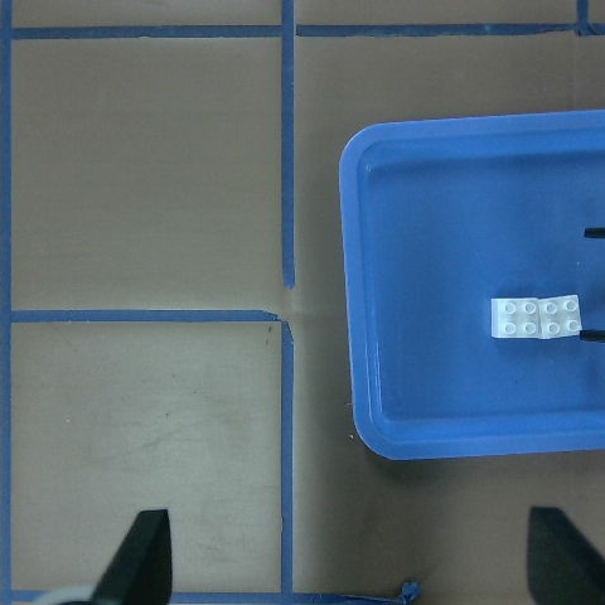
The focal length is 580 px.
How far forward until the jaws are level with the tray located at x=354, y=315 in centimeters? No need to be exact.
Close to 30 cm.
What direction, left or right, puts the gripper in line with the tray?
Confirmed: right.
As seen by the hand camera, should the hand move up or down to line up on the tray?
Go up.
